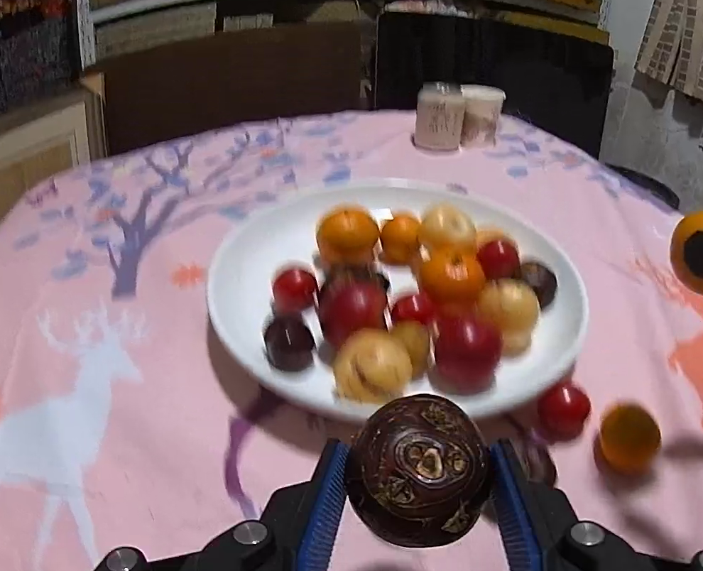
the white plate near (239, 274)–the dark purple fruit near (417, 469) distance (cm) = 23.0
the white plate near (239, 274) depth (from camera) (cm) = 30.1
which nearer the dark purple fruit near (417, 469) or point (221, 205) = dark purple fruit near (417, 469)
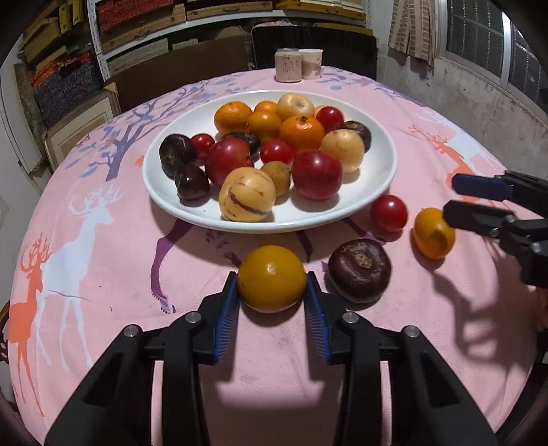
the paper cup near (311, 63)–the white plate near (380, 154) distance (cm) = 41.1
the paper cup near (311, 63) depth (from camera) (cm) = 41.0
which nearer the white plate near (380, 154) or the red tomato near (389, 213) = red tomato
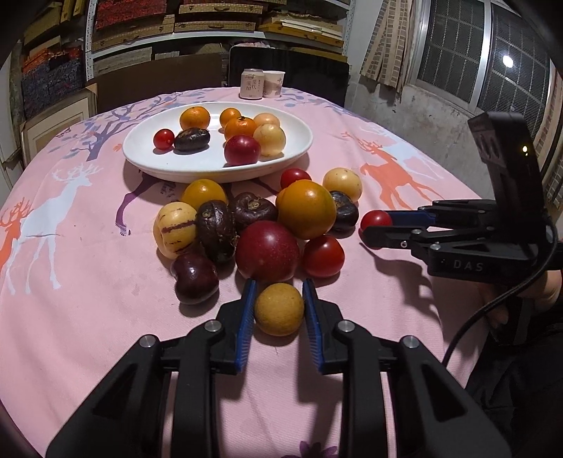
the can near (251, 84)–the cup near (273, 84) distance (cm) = 7.5
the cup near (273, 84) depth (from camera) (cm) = 52.0
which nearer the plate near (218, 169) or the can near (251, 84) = plate
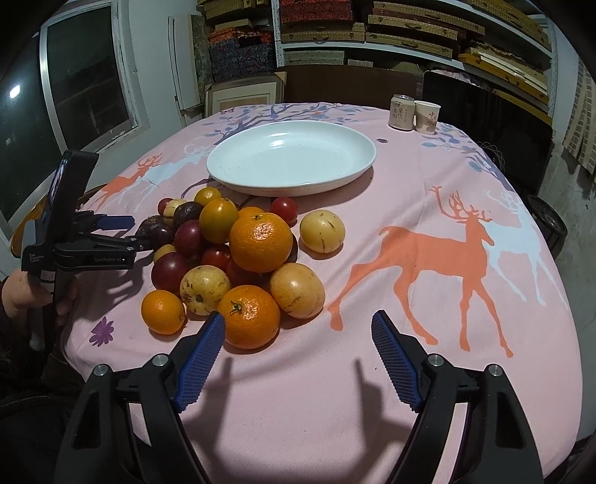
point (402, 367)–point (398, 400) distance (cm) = 7.2
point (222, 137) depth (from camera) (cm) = 48.0
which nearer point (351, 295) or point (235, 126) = point (351, 295)
